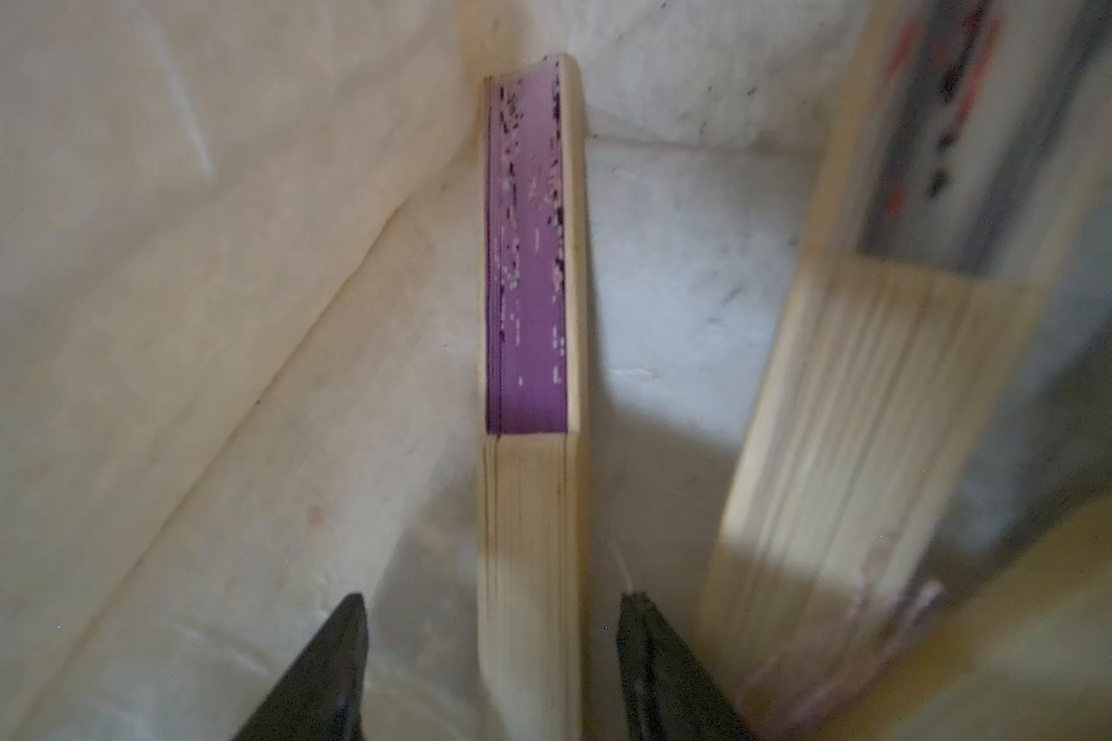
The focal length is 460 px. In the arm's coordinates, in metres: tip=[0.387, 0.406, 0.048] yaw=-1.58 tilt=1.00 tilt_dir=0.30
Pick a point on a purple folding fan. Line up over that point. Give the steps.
Purple folding fan: at (528, 266)
Spot straight below the gripper: (525, 620)
Gap right in the image: about 0.005 m
Gap up in the image: about 0.082 m
Image right, in the arm's axes = (cos(yaw), sin(yaw)) = (cos(-1.58), sin(-1.58)) = (-0.009, -1.000)
Image up, in the arm's axes = (-sin(yaw), cos(yaw)) = (1.000, -0.009)
Move = gap right * image right + gap up * image up = 0.005 * (-0.009, -1.000) + 0.082 * (1.000, -0.009) = (0.082, -0.006) m
New position = tip + move = (0.387, 0.406) + (0.082, -0.006) = (0.469, 0.400) m
Distance to move = sqrt(0.082^2 + (-0.006)^2) = 0.082 m
Lined up to begin with (within 0.02 m)? 0.082 >= 0.02, so no
